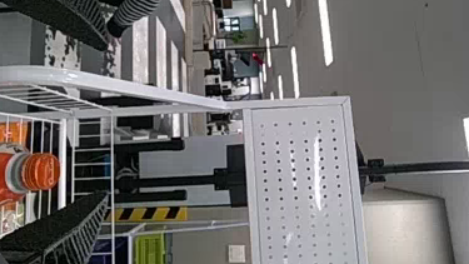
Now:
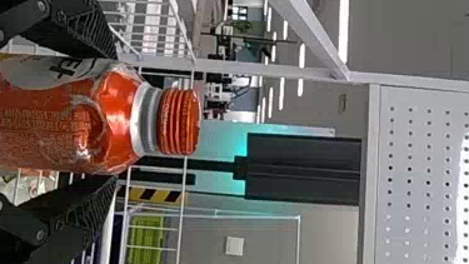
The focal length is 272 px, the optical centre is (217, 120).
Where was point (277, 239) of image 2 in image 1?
hidden
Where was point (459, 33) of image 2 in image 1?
[423, 23]
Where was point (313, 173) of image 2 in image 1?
hidden
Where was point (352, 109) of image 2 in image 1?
hidden
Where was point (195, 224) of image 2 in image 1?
[196, 237]
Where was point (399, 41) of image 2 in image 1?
[375, 36]
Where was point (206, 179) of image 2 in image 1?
[202, 192]
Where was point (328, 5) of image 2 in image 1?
[309, 7]
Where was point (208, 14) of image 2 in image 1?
[198, 31]
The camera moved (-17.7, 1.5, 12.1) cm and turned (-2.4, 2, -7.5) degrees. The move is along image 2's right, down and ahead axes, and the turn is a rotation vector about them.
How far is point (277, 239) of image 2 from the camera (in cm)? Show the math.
Match in image 1: hidden, so can't triangulate
Depth: about 192.7 cm
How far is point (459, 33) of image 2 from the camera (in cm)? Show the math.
Match in image 1: (423, 23)
Lens distortion: small
Corrected for the turn = (423, 23) rotated by (2.4, -2, 7.5) degrees = (422, 40)
Shift in x = 422 - 459 = -37 px
Pixels from centre = 422 - 217 = 205 px
Depth = (focal length * move right - pixels from centre * move ahead) / shift = (272 * (-17.7) - 205 * 12.1) / (-37) = (-4814.4 - 2480.5) / (-37) = -7294.9 / (-37) = 197.2 cm
